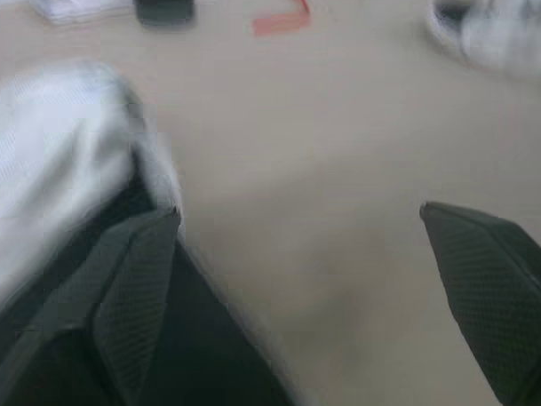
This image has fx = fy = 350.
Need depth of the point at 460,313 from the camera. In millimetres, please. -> Around 82 mm
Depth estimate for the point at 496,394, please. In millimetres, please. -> Around 69 mm
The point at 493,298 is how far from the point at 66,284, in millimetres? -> Around 82 mm
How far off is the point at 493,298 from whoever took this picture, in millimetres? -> Around 70 mm
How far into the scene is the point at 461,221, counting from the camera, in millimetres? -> Around 82 mm
